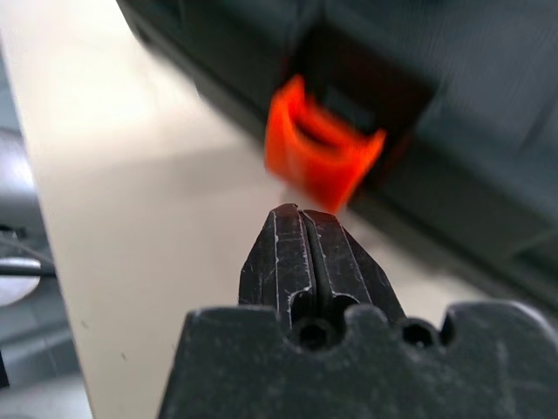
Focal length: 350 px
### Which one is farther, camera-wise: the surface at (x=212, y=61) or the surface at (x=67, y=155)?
surface at (x=67, y=155)

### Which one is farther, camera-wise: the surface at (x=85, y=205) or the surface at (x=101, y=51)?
surface at (x=101, y=51)

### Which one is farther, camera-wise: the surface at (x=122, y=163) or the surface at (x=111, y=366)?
surface at (x=122, y=163)

